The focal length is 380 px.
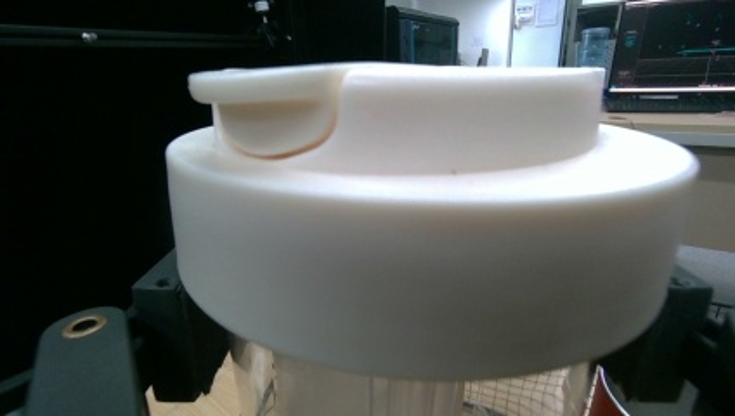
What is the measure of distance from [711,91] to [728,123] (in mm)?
348

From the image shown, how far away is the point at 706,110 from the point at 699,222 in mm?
443

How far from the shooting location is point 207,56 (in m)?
1.11

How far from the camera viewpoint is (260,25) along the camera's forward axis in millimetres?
1208

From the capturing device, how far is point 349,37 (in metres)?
1.26

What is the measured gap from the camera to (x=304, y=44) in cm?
129.0

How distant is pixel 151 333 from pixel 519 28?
4485mm

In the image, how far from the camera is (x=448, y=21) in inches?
62.93

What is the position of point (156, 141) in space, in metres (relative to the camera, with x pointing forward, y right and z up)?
(1.029, -0.576, 0.182)

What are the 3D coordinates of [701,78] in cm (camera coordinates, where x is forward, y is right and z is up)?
(140.1, 125.1, 48.2)

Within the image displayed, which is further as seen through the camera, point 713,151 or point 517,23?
point 517,23

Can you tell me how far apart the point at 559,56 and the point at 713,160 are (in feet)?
10.38

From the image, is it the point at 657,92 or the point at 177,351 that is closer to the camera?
the point at 177,351

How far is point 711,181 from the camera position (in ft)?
3.86

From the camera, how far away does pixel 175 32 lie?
1009mm

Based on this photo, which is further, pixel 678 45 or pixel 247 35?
pixel 678 45

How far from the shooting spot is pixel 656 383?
0.07m
